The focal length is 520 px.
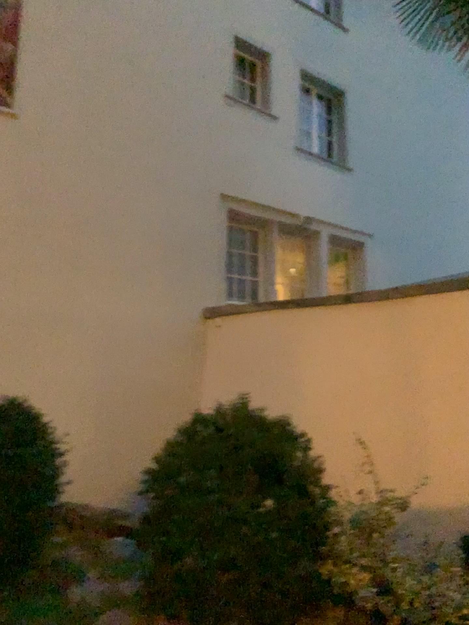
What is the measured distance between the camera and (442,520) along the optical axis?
3953 millimetres

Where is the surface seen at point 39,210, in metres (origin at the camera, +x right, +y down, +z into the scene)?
(-1.80, -0.89, 4.85)

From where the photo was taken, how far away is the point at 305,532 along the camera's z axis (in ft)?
7.48

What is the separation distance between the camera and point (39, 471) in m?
2.69

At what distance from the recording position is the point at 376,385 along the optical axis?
455 cm

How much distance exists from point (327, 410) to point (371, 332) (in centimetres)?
82

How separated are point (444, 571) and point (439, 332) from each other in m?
2.39

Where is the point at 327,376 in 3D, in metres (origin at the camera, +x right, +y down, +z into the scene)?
(0.87, 0.65, 4.88)

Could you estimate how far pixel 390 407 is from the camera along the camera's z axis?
443 centimetres

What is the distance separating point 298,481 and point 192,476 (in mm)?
491

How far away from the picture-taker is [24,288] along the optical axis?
470cm

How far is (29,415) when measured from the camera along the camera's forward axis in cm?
277

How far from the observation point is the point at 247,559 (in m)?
2.21

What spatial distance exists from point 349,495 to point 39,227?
366 centimetres

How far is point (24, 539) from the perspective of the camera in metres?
2.64

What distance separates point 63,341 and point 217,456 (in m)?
2.87

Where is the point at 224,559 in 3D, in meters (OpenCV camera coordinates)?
(-0.04, 1.09, 2.24)
